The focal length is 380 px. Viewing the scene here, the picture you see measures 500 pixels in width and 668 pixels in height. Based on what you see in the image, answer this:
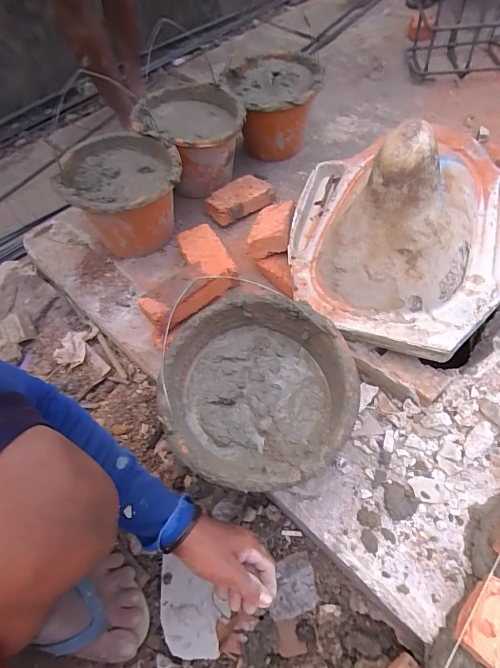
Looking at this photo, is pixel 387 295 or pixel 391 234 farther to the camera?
pixel 387 295

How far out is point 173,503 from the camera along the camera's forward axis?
0.436 metres

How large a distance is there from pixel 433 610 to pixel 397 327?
0.369m

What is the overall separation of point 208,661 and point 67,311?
27.80 inches

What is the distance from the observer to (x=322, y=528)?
1.769ft

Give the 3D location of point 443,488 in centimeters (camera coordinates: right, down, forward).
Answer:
(27.6, 22.0, 54.5)

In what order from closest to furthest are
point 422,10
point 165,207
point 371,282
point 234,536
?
1. point 234,536
2. point 371,282
3. point 165,207
4. point 422,10

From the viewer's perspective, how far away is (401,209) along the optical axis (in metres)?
0.507

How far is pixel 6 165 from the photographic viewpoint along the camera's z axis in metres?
1.480

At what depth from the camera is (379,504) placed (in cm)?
54.5

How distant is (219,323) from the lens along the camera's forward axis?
56.3 centimetres

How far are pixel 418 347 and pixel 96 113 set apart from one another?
176.1cm

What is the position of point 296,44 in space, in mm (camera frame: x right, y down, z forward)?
(248, -1539, 2034)

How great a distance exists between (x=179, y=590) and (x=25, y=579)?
0.447 m

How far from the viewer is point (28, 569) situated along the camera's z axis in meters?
0.193

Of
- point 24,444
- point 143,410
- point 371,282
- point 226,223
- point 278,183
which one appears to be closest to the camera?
point 24,444

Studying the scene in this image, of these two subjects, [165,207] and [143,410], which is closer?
[143,410]

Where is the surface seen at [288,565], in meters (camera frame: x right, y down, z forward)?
(0.059, 0.354, 0.583)

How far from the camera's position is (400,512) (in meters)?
0.532

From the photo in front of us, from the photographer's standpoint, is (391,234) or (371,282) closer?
(391,234)

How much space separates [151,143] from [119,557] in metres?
0.789

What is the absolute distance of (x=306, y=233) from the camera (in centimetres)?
78.2

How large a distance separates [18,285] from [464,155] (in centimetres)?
98.6
